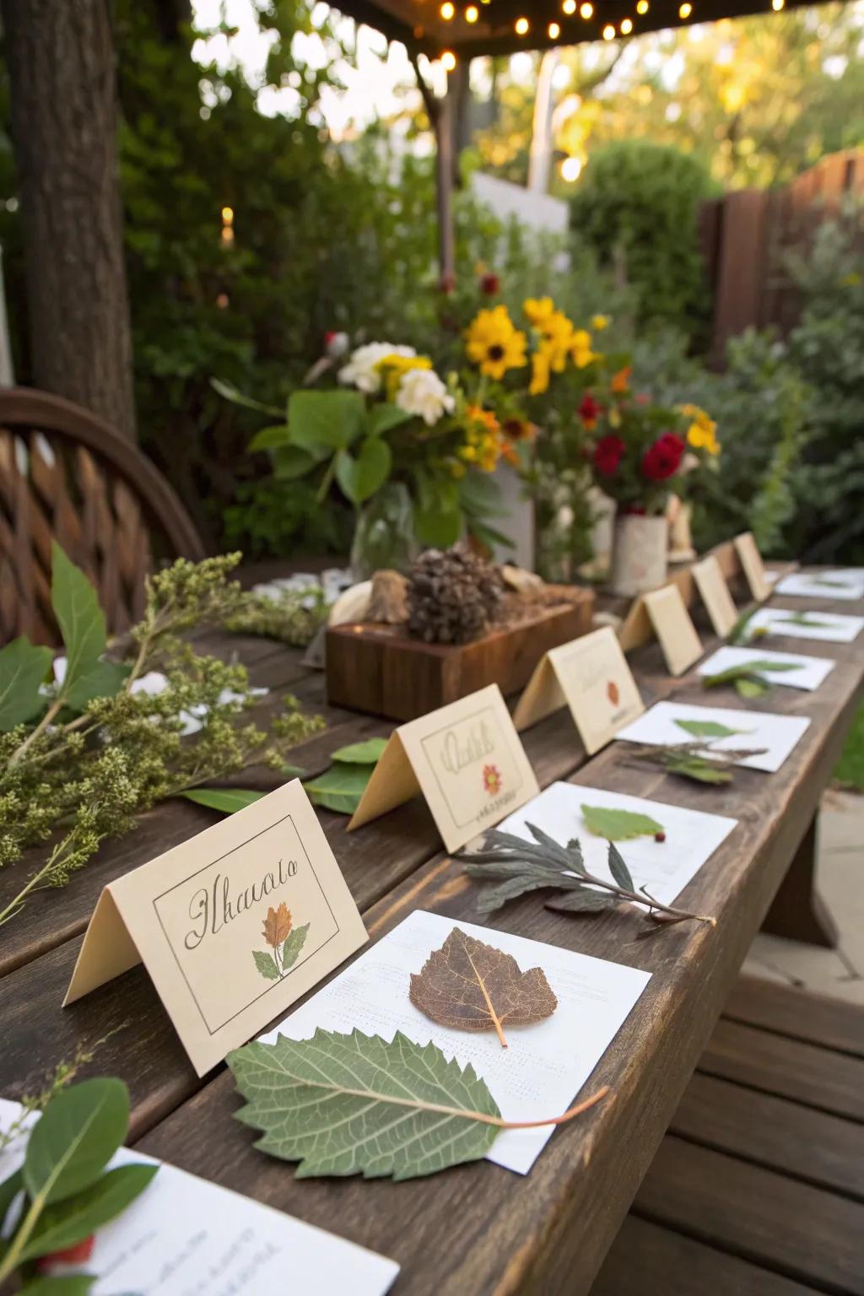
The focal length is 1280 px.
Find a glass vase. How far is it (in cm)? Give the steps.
Location: (384, 533)
Endpoints: (367, 580), (399, 483)
Size in pixels = sqrt((399 - 367)**2 + (580 - 483)**2) = 102 px
Physical size ~ 8.0 cm
Depth = focal length * physical size / size in pixels = 1280 * 8.0 / 102 = 100.4 cm
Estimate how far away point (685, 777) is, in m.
0.739
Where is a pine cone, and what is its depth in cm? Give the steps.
Location: (452, 596)
Endpoints: (418, 638), (482, 558)
Size in pixels = sqrt((482 - 418)**2 + (638 - 558)**2) = 102 px
Physical size ~ 6.5 cm
Depth = focal length * physical size / size in pixels = 1280 * 6.5 / 102 = 81.6 cm
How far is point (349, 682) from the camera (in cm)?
84.2
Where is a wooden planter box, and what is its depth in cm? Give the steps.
Location: (440, 667)
Endpoints: (326, 683), (588, 629)
Size in pixels = sqrt((588 - 326)**2 + (683 - 629)**2) = 268 px
Physical size ~ 17.3 cm
Depth = focal length * physical size / size in pixels = 1280 * 17.3 / 268 = 82.6 cm
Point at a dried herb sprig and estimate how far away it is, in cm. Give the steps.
Location: (559, 875)
Endpoints: (459, 854), (713, 919)
Size in pixels = sqrt((713 - 459)**2 + (919 - 854)**2) = 262 px
Physical size ~ 12.3 cm
Depth = focal length * physical size / size in pixels = 1280 * 12.3 / 262 = 60.1 cm
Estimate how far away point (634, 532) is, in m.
1.174
